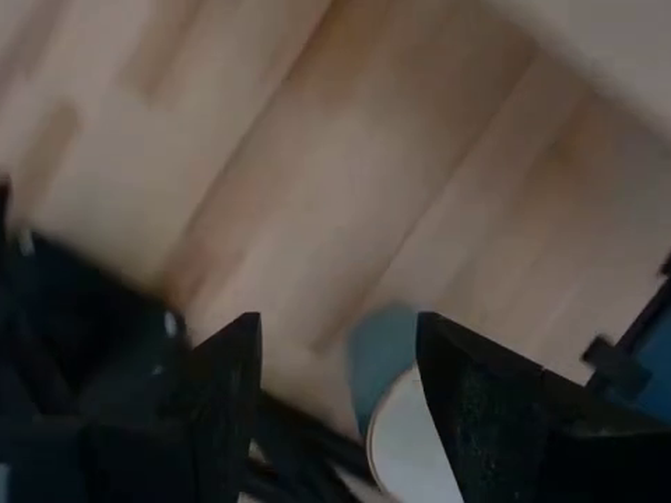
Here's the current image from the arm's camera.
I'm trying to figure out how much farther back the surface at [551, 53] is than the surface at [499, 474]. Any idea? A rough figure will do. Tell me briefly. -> Looks like 25 cm.
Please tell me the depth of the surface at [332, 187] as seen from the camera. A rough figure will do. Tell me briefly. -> 32 cm.
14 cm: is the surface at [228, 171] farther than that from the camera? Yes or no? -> yes
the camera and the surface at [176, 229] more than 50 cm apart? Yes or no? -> no
